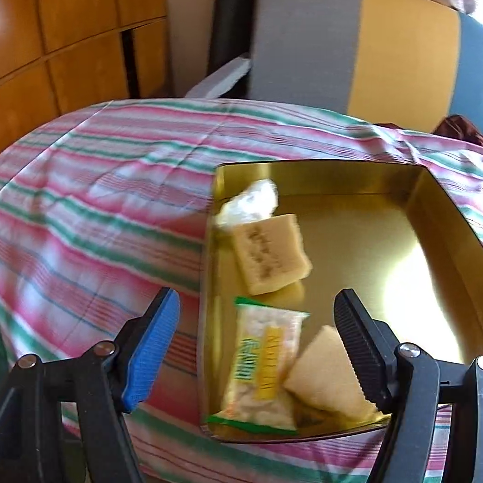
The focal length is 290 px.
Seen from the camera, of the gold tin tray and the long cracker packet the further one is the gold tin tray.
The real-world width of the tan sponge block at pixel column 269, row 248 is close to 0.06 meters.
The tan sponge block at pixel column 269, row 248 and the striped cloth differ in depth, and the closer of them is the tan sponge block.
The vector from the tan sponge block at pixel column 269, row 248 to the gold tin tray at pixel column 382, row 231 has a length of 0.15 meters.
